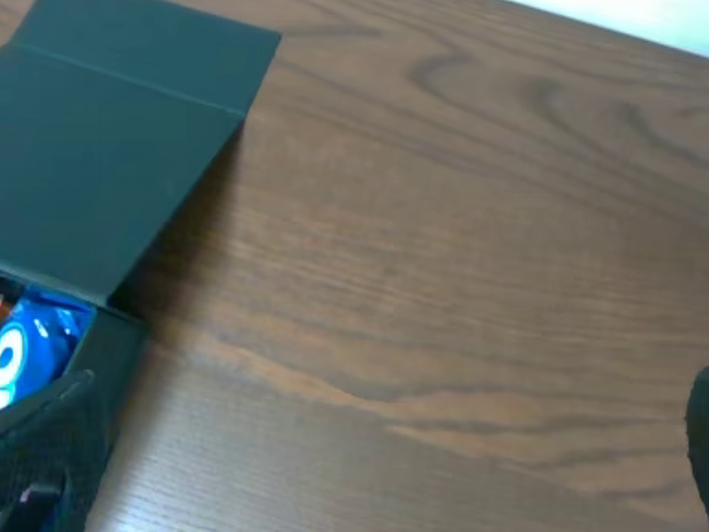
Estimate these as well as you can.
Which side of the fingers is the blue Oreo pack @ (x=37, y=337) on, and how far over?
7.5 in left

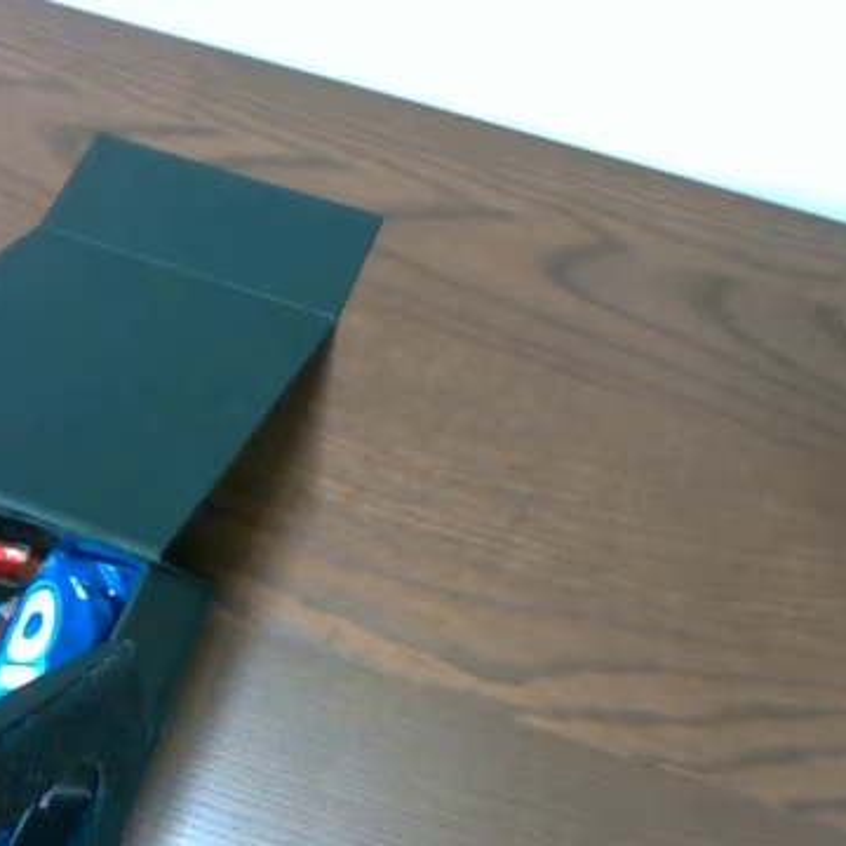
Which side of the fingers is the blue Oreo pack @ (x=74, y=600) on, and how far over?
7.3 in left

